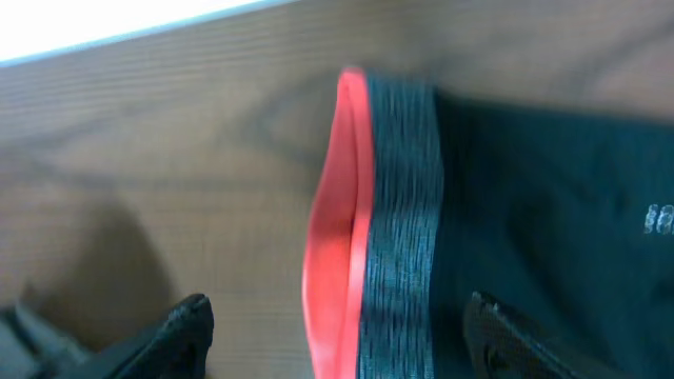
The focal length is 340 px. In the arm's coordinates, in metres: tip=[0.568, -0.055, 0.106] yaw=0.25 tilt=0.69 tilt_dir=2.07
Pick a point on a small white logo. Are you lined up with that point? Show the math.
Small white logo: pixel (656, 220)
Going straight down, the gripper lands at: (372, 287)
Error right in the picture ≈ 0.147 m
Error up in the picture ≈ 0.036 m
Picture right, in the arm's axes = (cos(yaw), sin(yaw)) = (cos(0.25), sin(0.25)) = (0.969, 0.247)
Picture up, in the arm's axes = (-sin(yaw), cos(yaw)) = (-0.247, 0.969)
Move = error right * picture right + error up * picture up = 0.147 * (0.969, 0.247) + 0.036 * (-0.247, 0.969) = (0.134, 0.071) m
Target = tip + move = (0.568, -0.055) + (0.134, 0.071) = (0.702, 0.016) m
Distance to move = sqrt(0.134^2 + 0.071^2) = 0.152 m
Lined up (within 0.02 m)? 0.152 >= 0.02, so no
